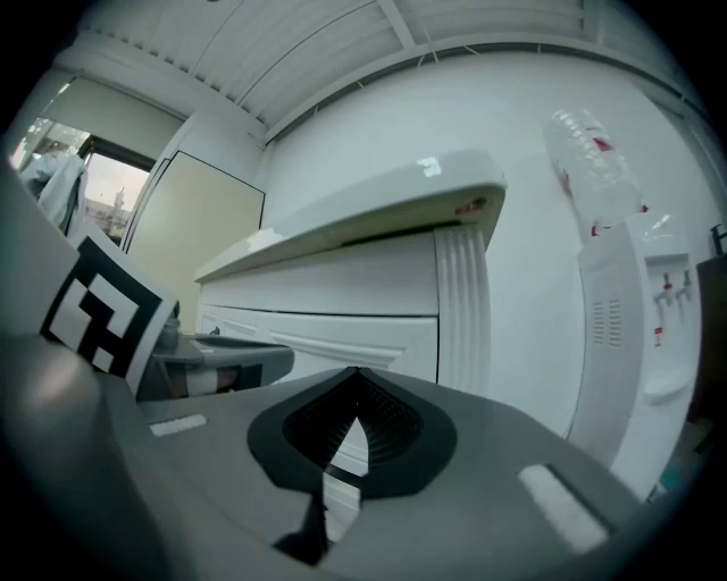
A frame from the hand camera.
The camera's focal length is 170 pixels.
The estimated depth of the spot at pixel (x=212, y=225) from the camera is 98.6 cm.
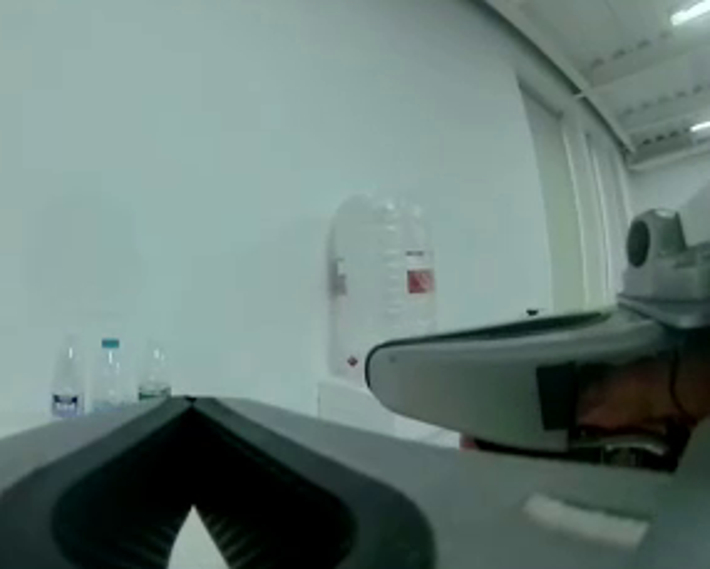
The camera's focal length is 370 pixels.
The estimated depth of the spot at pixel (x=425, y=113) from the camera is 152.2 cm.
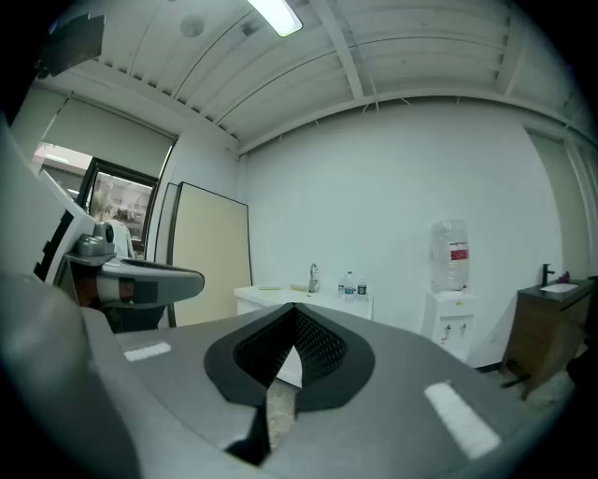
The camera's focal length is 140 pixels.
The estimated depth of the spot at pixel (x=303, y=195) from the camera is 146.3 cm.
